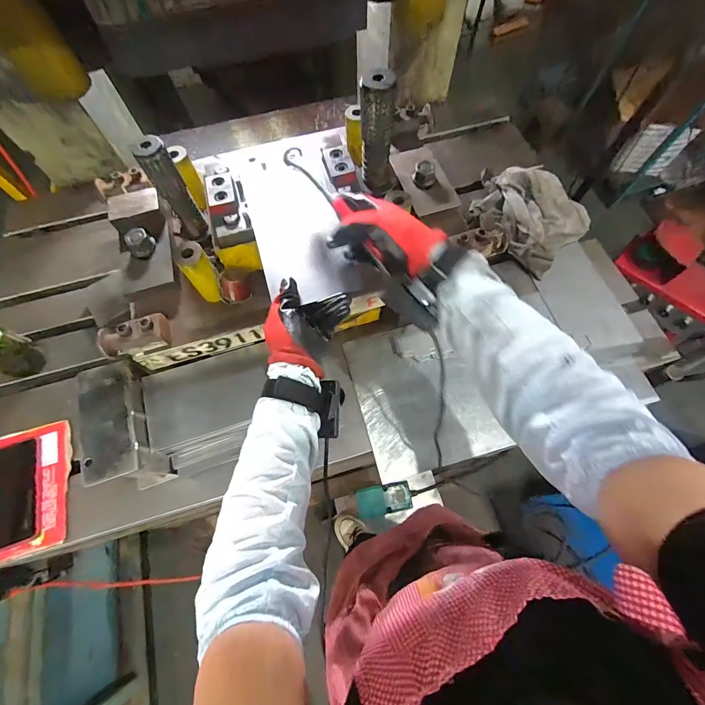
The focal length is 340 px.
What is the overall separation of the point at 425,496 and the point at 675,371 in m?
0.890

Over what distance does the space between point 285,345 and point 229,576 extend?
0.718ft

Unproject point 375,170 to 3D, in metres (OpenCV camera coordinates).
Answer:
(0.035, -0.279, 0.526)

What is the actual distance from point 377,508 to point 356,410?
75.8 centimetres

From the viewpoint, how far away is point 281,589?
0.887ft

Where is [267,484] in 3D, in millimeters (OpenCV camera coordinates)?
(-79, 123, 319)

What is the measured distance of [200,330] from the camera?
52.2 centimetres

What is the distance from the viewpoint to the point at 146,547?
1405 mm

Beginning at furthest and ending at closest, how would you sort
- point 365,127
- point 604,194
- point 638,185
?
1. point 604,194
2. point 638,185
3. point 365,127

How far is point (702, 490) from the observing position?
0.719 feet

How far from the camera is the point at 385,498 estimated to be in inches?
47.87

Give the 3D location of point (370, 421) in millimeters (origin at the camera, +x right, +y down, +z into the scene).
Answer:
(31, 119, 592)

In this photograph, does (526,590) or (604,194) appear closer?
(526,590)

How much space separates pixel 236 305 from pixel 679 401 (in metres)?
1.741

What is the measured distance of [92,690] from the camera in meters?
1.008

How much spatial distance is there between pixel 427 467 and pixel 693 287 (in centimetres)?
98.3

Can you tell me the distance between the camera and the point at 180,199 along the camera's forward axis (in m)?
0.482

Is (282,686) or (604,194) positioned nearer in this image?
(282,686)

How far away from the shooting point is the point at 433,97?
899mm

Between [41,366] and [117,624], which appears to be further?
[117,624]

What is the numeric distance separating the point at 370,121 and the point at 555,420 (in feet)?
1.415

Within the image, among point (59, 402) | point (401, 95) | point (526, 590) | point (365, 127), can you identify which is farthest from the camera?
point (401, 95)

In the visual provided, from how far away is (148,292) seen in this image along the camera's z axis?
555 millimetres
